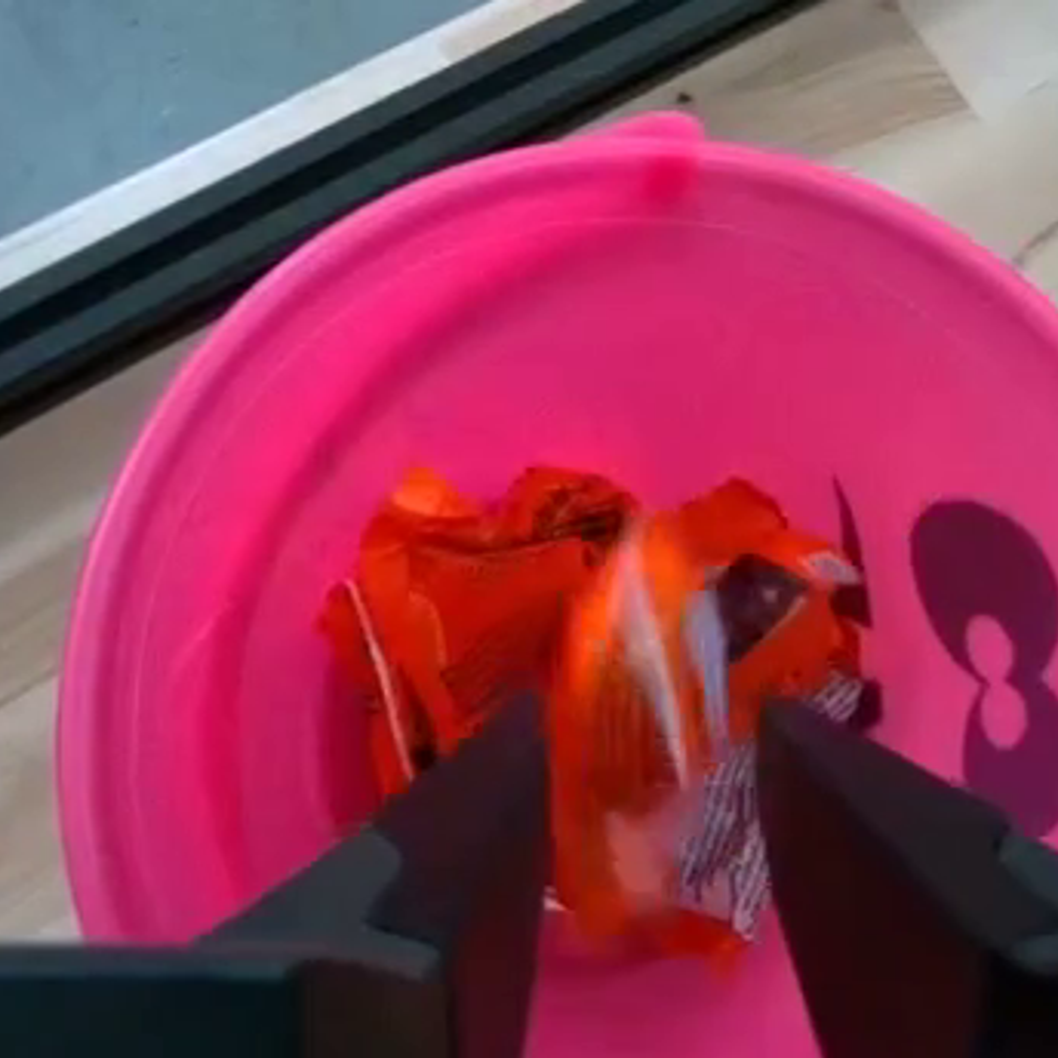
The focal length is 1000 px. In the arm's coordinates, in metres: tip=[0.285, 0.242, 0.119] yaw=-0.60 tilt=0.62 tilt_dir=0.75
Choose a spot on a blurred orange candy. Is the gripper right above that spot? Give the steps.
Blurred orange candy: pixel (635, 770)
Spot straight below the gripper: (595, 757)
Gap right in the picture ≈ 0.005 m
Gap up in the picture ≈ -0.002 m
Picture right, in the arm's axes = (cos(yaw), sin(yaw)) = (cos(-0.60), sin(-0.60)) = (0.825, -0.565)
Picture up, in the arm's axes = (-sin(yaw), cos(yaw)) = (0.565, 0.825)
Move = gap right × picture right + gap up × picture up = 0.005 × (0.825, -0.565) + (-0.002) × (0.565, 0.825) = (0.003, -0.004) m
New position = tip + move = (0.285, 0.242) + (0.003, -0.004) = (0.288, 0.238) m
Distance to move = √(0.003² + (-0.004)²) = 0.005 m
Lined up (within 0.02 m)? 0.005 < 0.02, so yes
